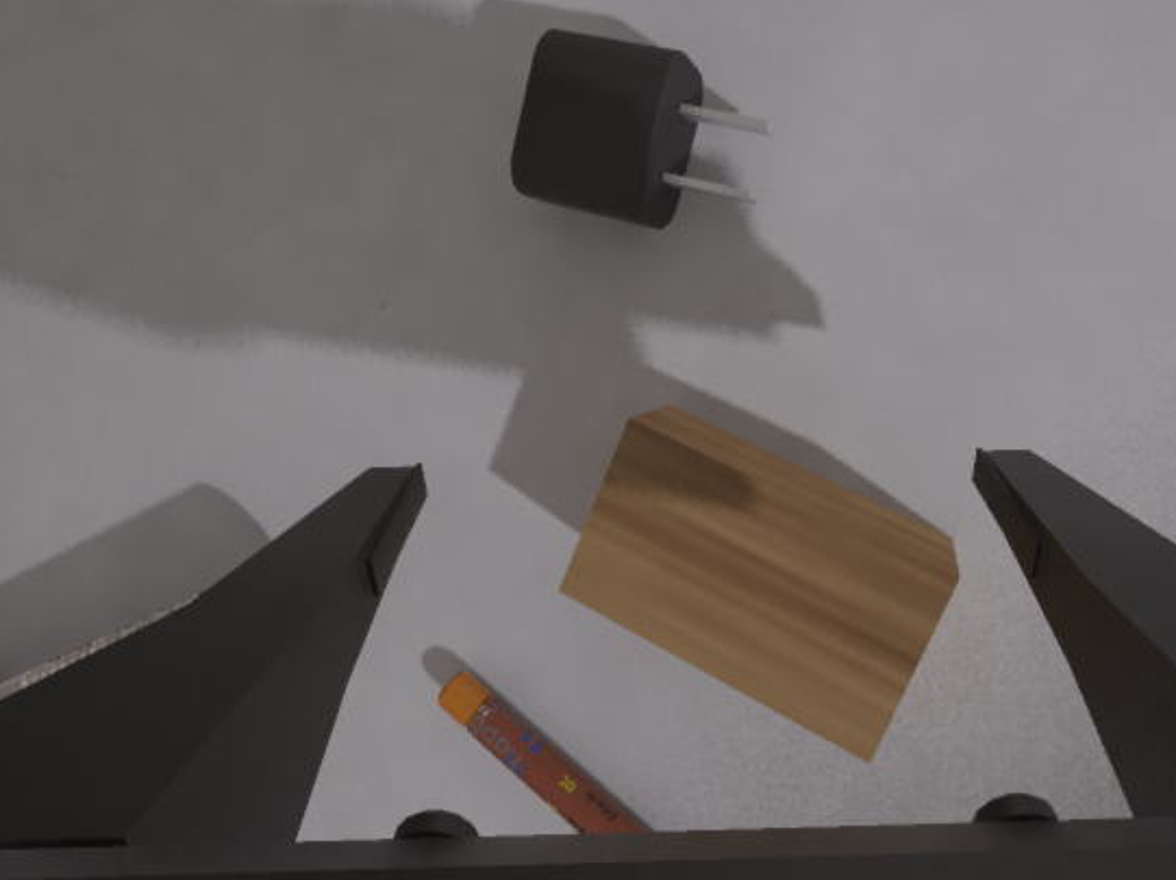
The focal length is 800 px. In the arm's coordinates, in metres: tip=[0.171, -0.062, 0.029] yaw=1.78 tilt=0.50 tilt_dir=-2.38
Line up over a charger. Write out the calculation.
Charger: at (616, 129)
Where the gripper would land: (756, 433)
Gap right in the image ≈ -0.019 m
Gap up in the image ≈ 0.057 m
Image right, in the arm's axes = (cos(yaw), sin(yaw)) = (cos(1.78), sin(1.78)) = (-0.208, 0.978)
Image up, in the arm's axes = (-sin(yaw), cos(yaw)) = (-0.978, -0.208)
Move = gap right × image right + gap up × image up = -0.019 × (-0.208, 0.978) + 0.057 × (-0.978, -0.208) = (-0.052, -0.030) m
Goal = tip + move = (0.171, -0.062) + (-0.052, -0.030) = (0.119, -0.092) m
Distance to move = √((-0.052)² + (-0.030)²) = 0.060 m
Lined up already (within 0.02 m)? 0.060 ≥ 0.02, so no
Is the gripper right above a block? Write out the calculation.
Block: at (764, 574)
Where the gripper would land: (756, 433)
Gap right in the image ≈ 0.006 m
Gap up in the image ≈ -0.021 m
Image right, in the arm's axes = (cos(yaw), sin(yaw)) = (cos(1.78), sin(1.78)) = (-0.208, 0.978)
Image up, in the arm's axes = (-sin(yaw), cos(yaw)) = (-0.978, -0.208)
Move = gap right × image right + gap up × image up = 0.006 × (-0.208, 0.978) + (-0.021) × (-0.978, -0.208) = (0.019, 0.010) m
Goal = tip + move = (0.171, -0.062) + (0.019, 0.010) = (0.190, -0.052) m
Distance to move = √(0.019² + 0.010²) = 0.021 m
Lined up (within 0.02 m)? 0.021 ≥ 0.02, so no
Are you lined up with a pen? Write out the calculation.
Pen: at (531, 759)
Where the gripper would land: (756, 433)
Gap right in the image ≈ -0.048 m
Gap up in the image ≈ -0.067 m
Image right, in the arm's axes = (cos(yaw), sin(yaw)) = (cos(1.78), sin(1.78)) = (-0.208, 0.978)
Image up, in the arm's axes = (-sin(yaw), cos(yaw)) = (-0.978, -0.208)
Move = gap right × image right + gap up × image up = -0.048 × (-0.208, 0.978) + (-0.067) × (-0.978, -0.208) = (0.076, -0.033) m
Goal = tip + move = (0.171, -0.062) + (0.076, -0.033) = (0.247, -0.095) m
Distance to move = √(0.076² + (-0.033)²) = 0.083 m
Lined up (within 0.02 m)? 0.083 ≥ 0.02, so no
